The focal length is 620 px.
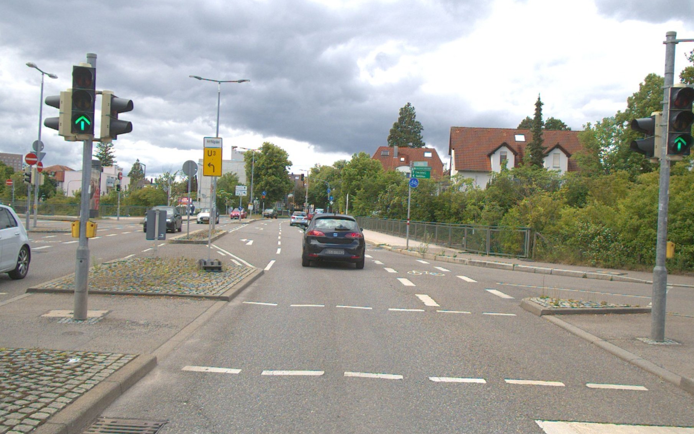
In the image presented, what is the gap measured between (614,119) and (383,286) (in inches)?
1799

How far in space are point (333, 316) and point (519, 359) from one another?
311cm

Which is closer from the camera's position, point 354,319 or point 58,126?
point 58,126

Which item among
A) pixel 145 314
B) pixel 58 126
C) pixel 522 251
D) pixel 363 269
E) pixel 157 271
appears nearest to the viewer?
pixel 58 126

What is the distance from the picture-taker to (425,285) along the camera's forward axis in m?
13.7

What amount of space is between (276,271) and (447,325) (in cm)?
720

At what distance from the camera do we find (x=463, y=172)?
2646 inches

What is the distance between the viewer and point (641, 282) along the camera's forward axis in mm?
16384

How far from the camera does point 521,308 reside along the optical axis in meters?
10.7

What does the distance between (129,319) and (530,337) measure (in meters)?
5.25

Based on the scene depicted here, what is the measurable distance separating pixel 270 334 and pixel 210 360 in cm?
148

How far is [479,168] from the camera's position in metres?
66.7

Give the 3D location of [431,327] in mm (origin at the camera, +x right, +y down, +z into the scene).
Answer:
(1146, 1436, 8416)

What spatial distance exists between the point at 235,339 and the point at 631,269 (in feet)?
49.8

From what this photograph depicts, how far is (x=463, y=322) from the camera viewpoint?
9.03 meters

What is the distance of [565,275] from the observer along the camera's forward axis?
1774cm

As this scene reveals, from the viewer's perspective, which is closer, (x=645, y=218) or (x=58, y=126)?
(x=58, y=126)

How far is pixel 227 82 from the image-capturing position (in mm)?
35303

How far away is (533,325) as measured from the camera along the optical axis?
895 centimetres

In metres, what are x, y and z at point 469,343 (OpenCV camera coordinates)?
(1.49, 1.46, 7.51)

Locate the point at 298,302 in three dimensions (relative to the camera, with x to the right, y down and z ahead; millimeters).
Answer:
(-817, 1358, 10312)

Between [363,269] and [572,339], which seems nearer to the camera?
[572,339]

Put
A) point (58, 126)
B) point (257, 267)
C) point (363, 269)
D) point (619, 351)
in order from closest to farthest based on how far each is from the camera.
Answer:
1. point (619, 351)
2. point (58, 126)
3. point (257, 267)
4. point (363, 269)
